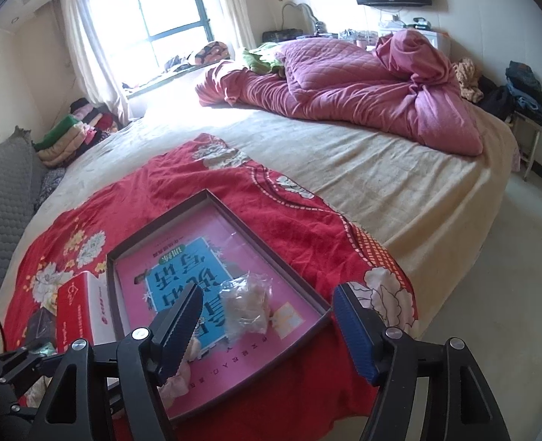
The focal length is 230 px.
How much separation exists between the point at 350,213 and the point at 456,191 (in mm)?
207

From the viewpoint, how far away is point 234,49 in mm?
2341

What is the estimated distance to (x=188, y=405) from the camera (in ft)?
0.57

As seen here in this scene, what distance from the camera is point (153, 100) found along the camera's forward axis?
2302 millimetres

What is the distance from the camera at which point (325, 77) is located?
2.008 ft

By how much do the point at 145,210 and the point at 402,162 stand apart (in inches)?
21.48

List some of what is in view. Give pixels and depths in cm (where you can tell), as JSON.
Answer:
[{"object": "bed", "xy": [349, 164], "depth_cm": 42.1}, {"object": "window", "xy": [154, 11]}]

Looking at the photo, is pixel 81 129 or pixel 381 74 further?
pixel 81 129

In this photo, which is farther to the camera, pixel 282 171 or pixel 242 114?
pixel 242 114

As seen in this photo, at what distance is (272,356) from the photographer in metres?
0.21

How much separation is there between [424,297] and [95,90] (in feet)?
9.87

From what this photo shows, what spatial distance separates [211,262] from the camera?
31.4cm

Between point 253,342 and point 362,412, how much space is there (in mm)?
153

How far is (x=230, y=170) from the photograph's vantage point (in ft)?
1.48

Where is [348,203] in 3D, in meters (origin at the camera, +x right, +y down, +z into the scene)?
(0.119, -0.027, 0.345)

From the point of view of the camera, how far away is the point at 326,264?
27.6cm

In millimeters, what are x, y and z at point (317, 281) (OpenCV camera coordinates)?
(53, 69, 253)
